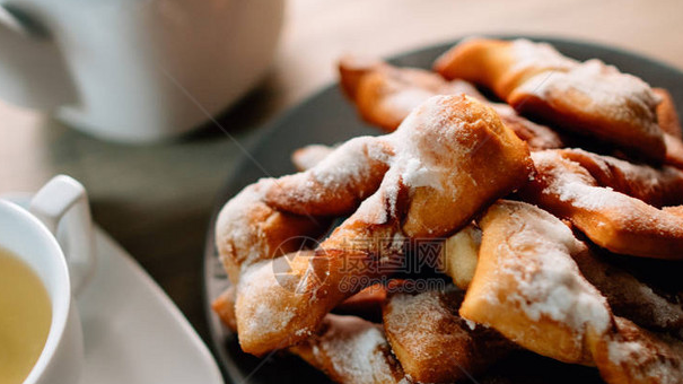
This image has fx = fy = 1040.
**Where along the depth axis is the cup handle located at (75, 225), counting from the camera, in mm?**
About 332 millimeters.

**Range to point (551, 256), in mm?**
Looks like 274 millimeters.

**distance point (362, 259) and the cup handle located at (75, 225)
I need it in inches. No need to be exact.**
I'd say 4 inches.

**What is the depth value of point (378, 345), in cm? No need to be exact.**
31 centimeters from the camera.

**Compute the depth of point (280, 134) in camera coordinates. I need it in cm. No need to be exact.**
It's 38 centimeters away.

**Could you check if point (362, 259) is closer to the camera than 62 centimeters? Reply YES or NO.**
YES

